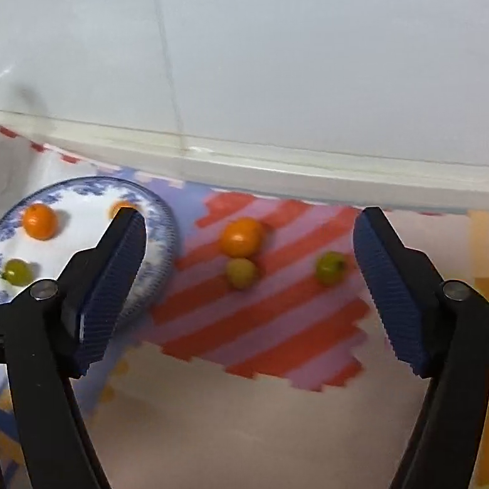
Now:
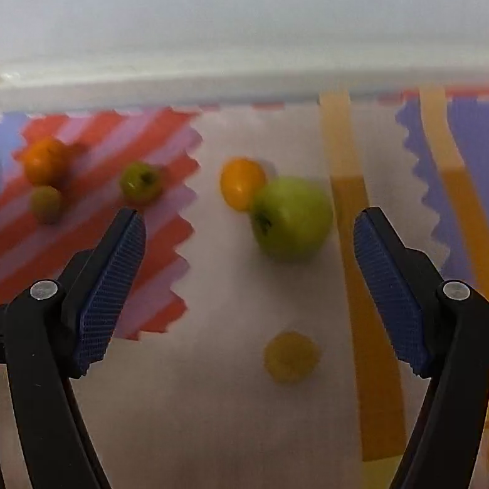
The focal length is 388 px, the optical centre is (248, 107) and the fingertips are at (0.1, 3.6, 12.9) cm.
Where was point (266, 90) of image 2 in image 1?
[432, 203]
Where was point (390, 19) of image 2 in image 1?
out of view
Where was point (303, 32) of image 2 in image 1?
[468, 160]
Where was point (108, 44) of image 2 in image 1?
[304, 142]
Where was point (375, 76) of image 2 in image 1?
out of view
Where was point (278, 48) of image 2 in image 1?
[446, 169]
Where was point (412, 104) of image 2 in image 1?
out of view
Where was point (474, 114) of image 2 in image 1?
out of view
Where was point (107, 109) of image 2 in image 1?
[294, 197]
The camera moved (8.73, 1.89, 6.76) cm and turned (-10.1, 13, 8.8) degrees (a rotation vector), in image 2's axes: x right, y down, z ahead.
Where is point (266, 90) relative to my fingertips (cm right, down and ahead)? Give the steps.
In image 1: (432, 203)
Lens distortion: too large to triangulate
Depth by eye ≈ 30.5 cm
Right of the camera = (x - centre x) * depth / focal length = (266 - 248) * 30.5 / 388 = 1.4 cm
Down from the camera = (y - centre y) * depth / focal length = (90 - 107) * 30.5 / 388 = -1.3 cm
Offset = (right, down, depth) - fingertips = (1.4, -1.3, 30.5) - (0.1, 3.6, 12.9) = (1.3, -4.9, 17.6) cm
Between the fingers? no
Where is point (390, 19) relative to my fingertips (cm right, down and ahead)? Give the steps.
In image 1: out of view, so can't triangulate
Depth by eye ≈ 27.6 cm
Right of the camera ≈ 10.8 cm
Down from the camera ≈ -6.7 cm
Offset = (right, down, depth) - fingertips = (10.8, -6.7, 27.6) - (0.1, 3.6, 12.9) = (10.7, -10.3, 14.7) cm
Between the fingers? no
